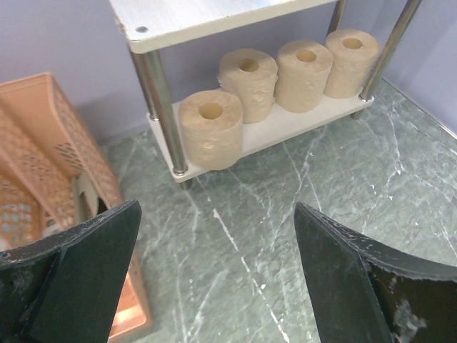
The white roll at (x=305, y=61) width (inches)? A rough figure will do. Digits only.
4
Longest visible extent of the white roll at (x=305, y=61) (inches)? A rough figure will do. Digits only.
6
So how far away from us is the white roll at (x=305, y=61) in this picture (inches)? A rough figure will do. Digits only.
23
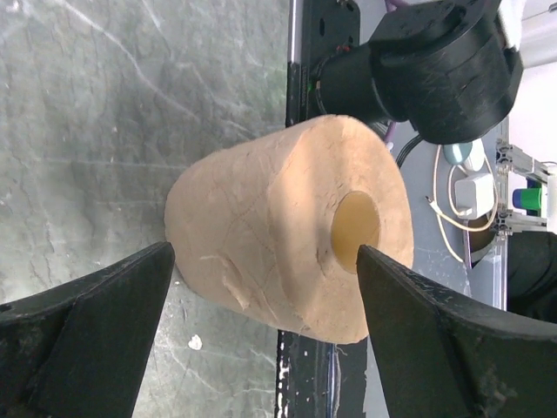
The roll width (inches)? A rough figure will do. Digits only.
4
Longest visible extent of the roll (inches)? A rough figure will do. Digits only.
6
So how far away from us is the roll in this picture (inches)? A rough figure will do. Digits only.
5
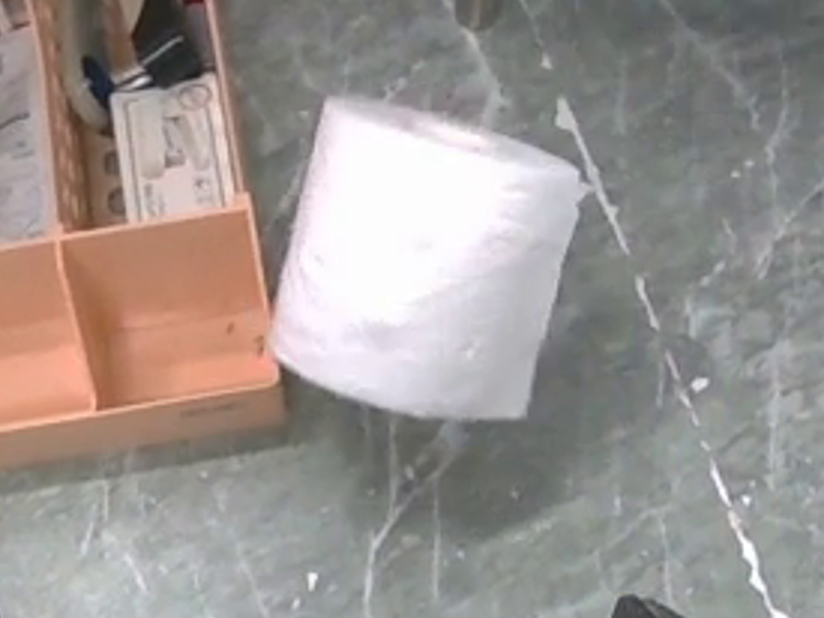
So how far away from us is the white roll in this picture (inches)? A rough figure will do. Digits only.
16
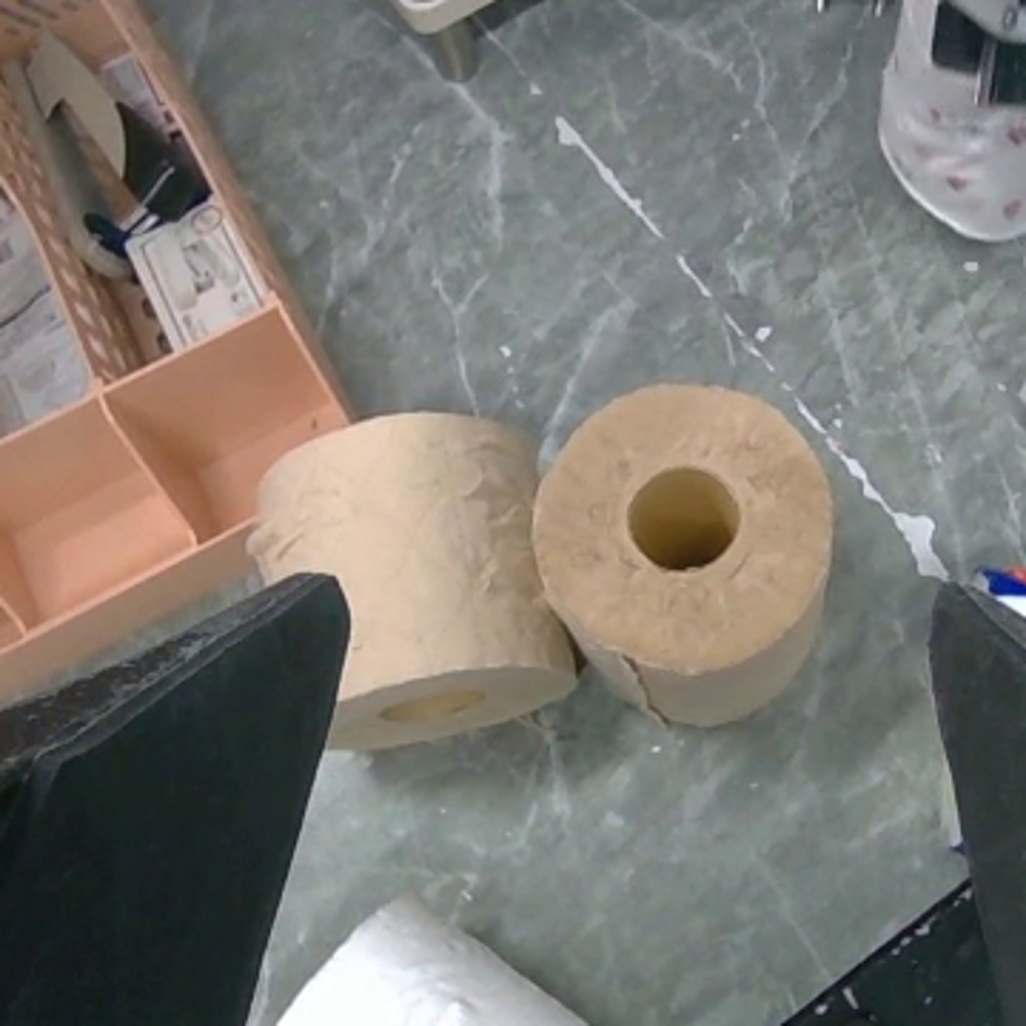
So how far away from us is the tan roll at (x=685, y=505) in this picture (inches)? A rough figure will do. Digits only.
17
